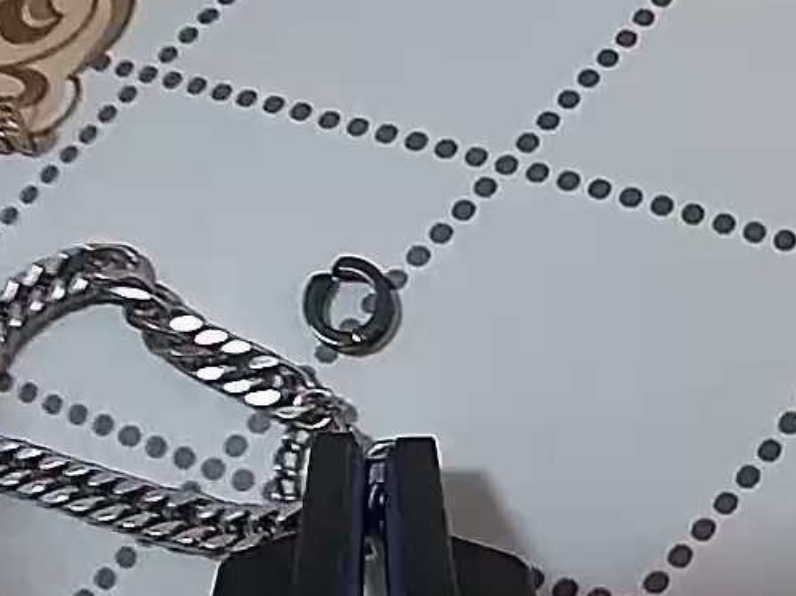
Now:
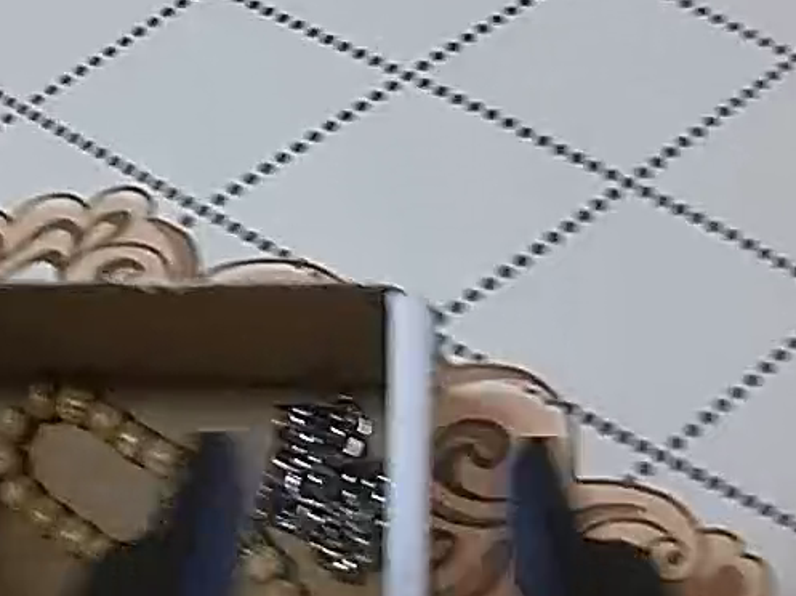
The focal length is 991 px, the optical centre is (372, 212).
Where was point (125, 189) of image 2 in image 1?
out of view
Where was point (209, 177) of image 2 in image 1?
out of view
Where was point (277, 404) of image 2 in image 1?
out of view
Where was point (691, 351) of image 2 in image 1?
out of view
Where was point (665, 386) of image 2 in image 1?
out of view
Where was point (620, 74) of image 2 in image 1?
out of view
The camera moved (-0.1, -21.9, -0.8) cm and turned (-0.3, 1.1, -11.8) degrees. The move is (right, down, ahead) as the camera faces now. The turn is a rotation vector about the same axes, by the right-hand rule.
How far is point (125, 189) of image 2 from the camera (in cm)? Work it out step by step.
Same point in image 1: out of view, so can't triangulate
Depth by eye: about 24.7 cm
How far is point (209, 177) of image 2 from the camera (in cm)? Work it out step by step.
Same point in image 1: out of view, so can't triangulate
Depth by eye: about 24.6 cm
